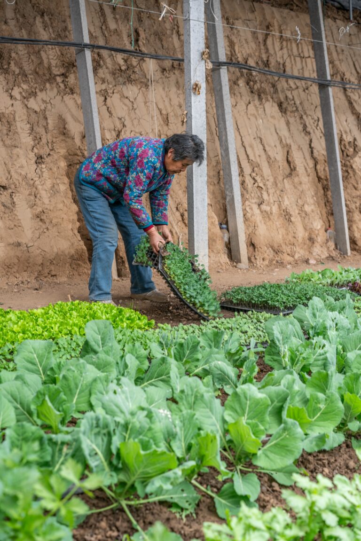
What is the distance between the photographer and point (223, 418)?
80.3 inches

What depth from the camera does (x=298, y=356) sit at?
2.76 metres

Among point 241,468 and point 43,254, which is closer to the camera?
point 241,468

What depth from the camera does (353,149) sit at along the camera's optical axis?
34.5 feet

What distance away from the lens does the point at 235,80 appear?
9.28 m

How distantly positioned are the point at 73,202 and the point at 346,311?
4.40 metres

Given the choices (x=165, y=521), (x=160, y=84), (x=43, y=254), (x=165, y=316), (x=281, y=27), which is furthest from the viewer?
(x=281, y=27)

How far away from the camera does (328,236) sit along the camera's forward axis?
1002cm

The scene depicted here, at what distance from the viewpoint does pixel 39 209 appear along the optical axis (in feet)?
22.7

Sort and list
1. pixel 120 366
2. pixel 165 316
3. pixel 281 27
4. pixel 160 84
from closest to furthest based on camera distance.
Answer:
pixel 120 366 < pixel 165 316 < pixel 160 84 < pixel 281 27

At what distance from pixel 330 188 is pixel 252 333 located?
20.8ft

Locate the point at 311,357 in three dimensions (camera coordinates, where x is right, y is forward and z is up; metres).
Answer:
(0.67, 2.73, -0.44)

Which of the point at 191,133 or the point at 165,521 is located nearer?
the point at 165,521

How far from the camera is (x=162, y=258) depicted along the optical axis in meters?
4.94

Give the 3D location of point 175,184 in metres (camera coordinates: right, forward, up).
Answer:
(-0.08, 8.11, 1.30)

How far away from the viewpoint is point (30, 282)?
21.8 ft

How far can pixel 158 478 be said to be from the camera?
163cm

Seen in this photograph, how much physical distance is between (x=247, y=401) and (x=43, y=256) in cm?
531

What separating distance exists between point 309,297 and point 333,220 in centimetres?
503

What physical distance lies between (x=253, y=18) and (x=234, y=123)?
7.14ft

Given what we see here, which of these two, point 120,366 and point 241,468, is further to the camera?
point 120,366

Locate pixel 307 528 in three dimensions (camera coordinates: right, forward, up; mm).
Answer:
(359, 1532, -732)

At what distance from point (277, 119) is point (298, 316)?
6997mm
